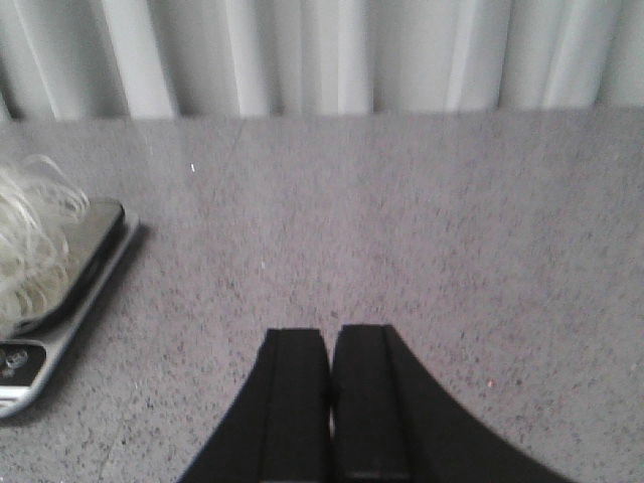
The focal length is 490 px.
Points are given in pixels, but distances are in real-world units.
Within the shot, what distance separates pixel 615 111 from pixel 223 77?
0.50 metres

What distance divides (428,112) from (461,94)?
0.05 meters

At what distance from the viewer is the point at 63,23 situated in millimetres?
613

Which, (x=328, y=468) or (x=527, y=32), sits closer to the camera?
(x=328, y=468)

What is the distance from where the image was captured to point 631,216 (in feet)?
1.46

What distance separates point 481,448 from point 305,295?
1.022 feet

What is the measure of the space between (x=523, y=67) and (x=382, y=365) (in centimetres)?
61.9

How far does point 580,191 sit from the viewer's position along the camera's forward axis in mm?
478

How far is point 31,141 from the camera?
1.969ft

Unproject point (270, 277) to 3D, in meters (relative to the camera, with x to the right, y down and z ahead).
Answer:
(-0.039, 0.038, 0.395)

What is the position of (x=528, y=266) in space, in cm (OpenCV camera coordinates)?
(16.7, 2.9, 39.7)

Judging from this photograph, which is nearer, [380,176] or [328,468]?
[328,468]

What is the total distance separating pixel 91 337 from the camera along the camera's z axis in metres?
0.35

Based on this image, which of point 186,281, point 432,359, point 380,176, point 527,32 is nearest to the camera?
point 432,359

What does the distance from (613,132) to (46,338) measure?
1.982 ft

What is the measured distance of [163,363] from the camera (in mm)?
331

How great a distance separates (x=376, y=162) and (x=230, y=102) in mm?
242

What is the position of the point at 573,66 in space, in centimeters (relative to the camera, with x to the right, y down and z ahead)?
(30.7, -19.7, 60.4)

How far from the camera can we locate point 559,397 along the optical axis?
30.3 cm

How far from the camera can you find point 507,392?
1.004ft

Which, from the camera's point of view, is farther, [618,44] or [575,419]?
[618,44]

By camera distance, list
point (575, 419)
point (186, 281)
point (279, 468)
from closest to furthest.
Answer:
point (279, 468)
point (575, 419)
point (186, 281)

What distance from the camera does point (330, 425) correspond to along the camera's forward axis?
80 mm
